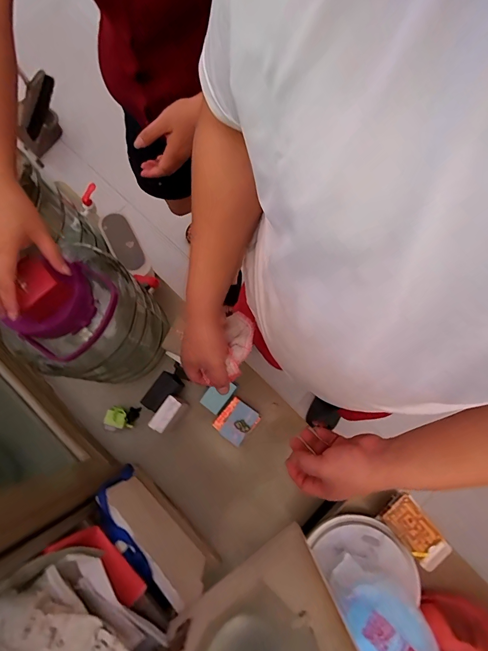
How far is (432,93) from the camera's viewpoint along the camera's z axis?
0.462 feet

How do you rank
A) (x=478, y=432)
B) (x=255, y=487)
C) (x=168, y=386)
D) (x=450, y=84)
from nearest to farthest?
1. (x=450, y=84)
2. (x=478, y=432)
3. (x=168, y=386)
4. (x=255, y=487)

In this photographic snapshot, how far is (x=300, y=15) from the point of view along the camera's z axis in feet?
0.537

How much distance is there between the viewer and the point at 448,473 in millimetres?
344

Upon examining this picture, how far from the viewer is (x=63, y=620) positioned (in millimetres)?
373

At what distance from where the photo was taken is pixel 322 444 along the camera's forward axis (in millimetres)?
487

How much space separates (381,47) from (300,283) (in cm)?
15.2

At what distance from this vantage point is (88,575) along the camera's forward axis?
42.2 centimetres

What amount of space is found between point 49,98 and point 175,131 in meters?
1.486

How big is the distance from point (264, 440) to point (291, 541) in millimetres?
488

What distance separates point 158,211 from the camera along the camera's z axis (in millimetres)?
1490

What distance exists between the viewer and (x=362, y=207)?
187 mm

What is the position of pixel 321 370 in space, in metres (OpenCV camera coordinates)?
(0.077, 0.044, 0.336)

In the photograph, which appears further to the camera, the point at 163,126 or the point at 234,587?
the point at 163,126

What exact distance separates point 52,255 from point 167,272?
121.7 cm

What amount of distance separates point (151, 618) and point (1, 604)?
0.189 metres

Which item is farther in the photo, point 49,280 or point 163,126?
point 163,126

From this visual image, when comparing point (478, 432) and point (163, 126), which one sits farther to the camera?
point (163, 126)

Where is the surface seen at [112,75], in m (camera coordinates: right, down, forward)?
(-0.220, -0.418, 0.567)

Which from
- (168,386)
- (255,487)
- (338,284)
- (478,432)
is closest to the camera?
(338,284)

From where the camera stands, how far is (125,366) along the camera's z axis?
71.8cm

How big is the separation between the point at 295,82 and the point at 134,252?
25.28 inches

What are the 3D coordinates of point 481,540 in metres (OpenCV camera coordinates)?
(0.912, 0.822, 1.301)
